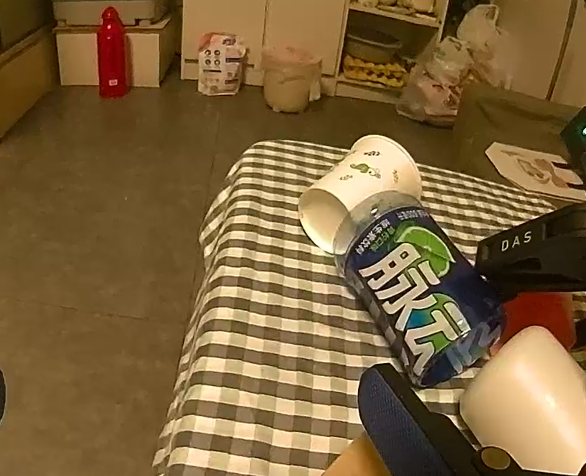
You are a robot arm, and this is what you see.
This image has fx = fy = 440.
### the blue bottle @ x=417, y=296 vs the white paper cup @ x=360, y=190, which is further away
A: the blue bottle
B: the white paper cup
B

### Please tell me the depth of the pink cup @ x=545, y=314 as seen from the camera.
A: 23.6 centimetres
B: 5.0 centimetres
C: 8.4 centimetres
D: 14.1 centimetres
A

### What's the z-distance of the surface at x=174, y=18 from the camera?
A: 172.8 centimetres
B: 83.9 centimetres
A

### If I drew a straight line from the white paper cup @ x=360, y=190 to the blue bottle @ x=417, y=296, how long would it be?
A: 4.8 centimetres
B: 9.3 centimetres
B

